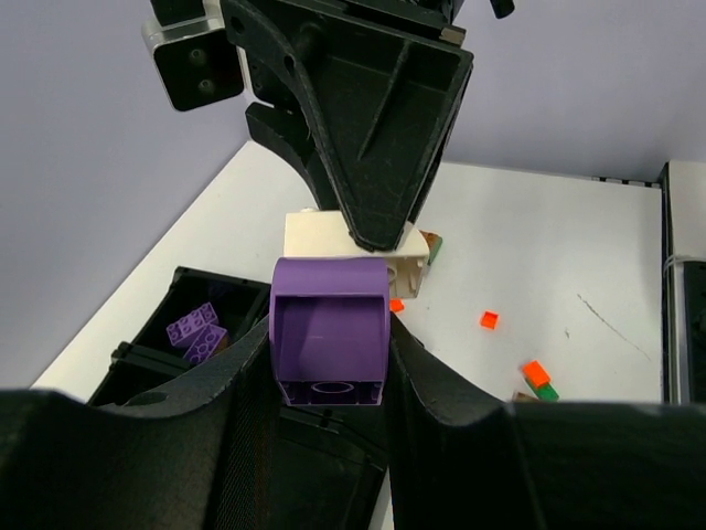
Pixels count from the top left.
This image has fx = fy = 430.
In the picture, would the purple lego near column 329, row 304 be moved right or left to get to the small orange lego near column 489, row 320? Answer in JSON.
Answer:
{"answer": "right"}
To reach the purple lego near column 329, row 304, which is stationary, would the small orange lego near column 489, row 320 move closer to the camera or farther from the camera? Answer in JSON.
Answer:
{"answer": "closer"}
Is the purple lego near column 329, row 304 less broad than 0.01 metres? Answer in JSON.
Answer:
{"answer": false}
